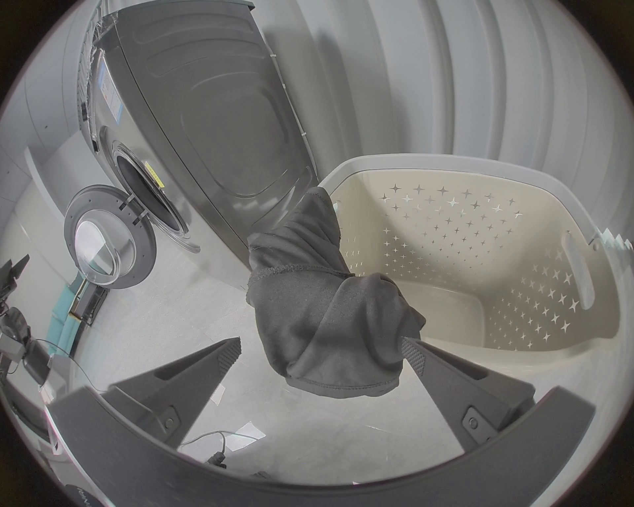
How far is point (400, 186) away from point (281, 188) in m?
0.283

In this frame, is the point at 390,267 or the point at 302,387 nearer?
the point at 302,387

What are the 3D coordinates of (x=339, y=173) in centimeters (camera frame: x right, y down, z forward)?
(3.5, -12.8, 26.1)

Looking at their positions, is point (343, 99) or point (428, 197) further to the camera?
point (343, 99)

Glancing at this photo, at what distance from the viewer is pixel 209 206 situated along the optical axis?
0.869ft

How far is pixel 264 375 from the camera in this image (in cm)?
40.7

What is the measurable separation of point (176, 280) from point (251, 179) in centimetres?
98.3

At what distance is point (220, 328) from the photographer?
55.6 centimetres

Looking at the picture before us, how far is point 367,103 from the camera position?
0.430m

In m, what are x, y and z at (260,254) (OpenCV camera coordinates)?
(-0.053, 0.002, 0.153)

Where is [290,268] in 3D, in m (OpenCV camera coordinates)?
(-0.021, 0.012, 0.132)

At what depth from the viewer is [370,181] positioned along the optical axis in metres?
0.284

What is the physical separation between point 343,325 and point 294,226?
0.121 metres

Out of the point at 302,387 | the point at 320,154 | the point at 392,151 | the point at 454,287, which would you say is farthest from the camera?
the point at 320,154

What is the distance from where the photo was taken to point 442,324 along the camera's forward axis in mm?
354

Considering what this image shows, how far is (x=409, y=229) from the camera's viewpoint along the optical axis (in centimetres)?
32.8

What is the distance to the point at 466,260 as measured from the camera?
0.301 metres

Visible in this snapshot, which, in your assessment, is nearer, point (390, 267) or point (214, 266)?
point (390, 267)

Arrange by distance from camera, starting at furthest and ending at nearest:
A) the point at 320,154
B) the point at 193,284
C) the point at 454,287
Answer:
the point at 193,284 > the point at 320,154 > the point at 454,287

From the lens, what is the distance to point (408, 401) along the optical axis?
0.896ft

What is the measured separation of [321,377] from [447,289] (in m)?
0.444

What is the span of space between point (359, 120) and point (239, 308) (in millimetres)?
791

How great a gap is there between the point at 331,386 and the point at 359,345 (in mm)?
58
